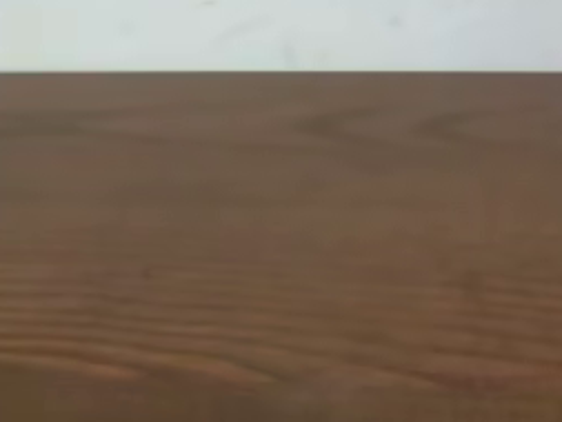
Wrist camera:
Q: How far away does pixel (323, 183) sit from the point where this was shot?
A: 0.463 m
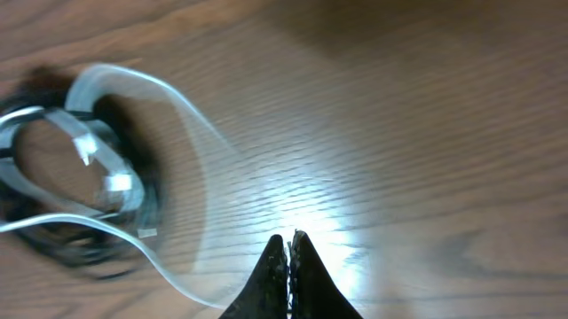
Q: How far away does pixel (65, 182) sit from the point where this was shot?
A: 0.237 m
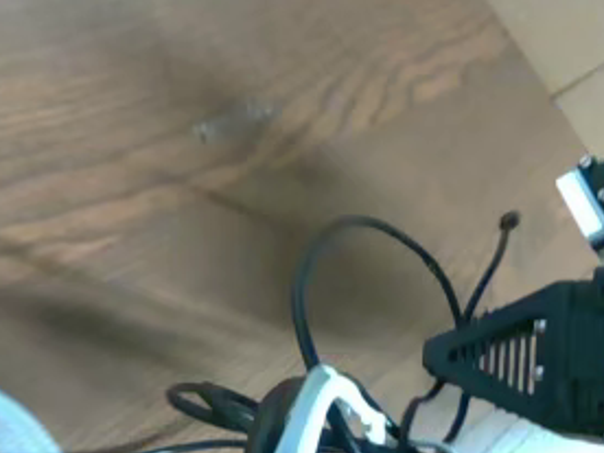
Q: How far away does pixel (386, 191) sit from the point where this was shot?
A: 0.583 m
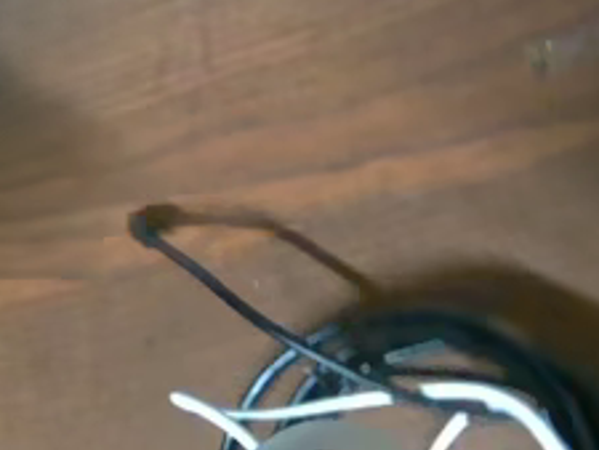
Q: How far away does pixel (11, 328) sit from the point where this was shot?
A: 0.389 m
